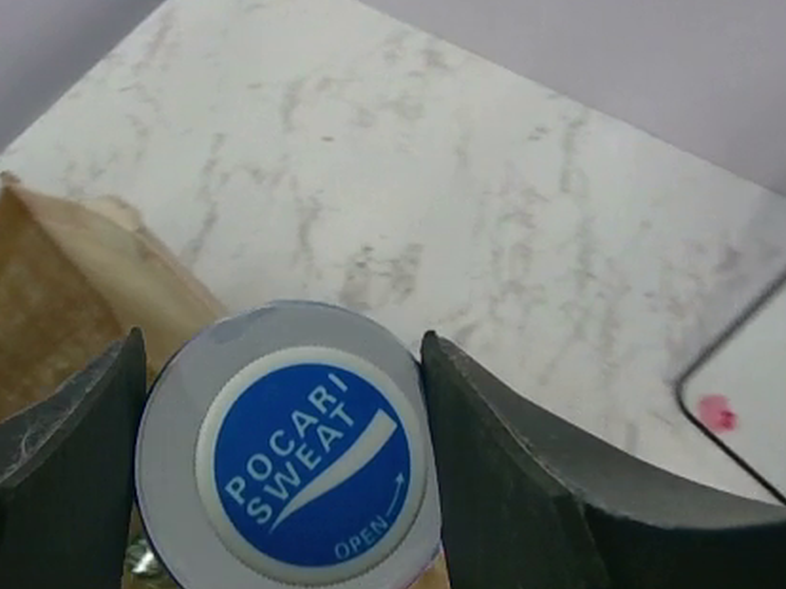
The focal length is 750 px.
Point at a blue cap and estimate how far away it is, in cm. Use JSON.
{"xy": [289, 464], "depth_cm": 12.7}
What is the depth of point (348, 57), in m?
0.80
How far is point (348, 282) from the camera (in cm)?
66.7
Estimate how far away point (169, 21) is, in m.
0.86
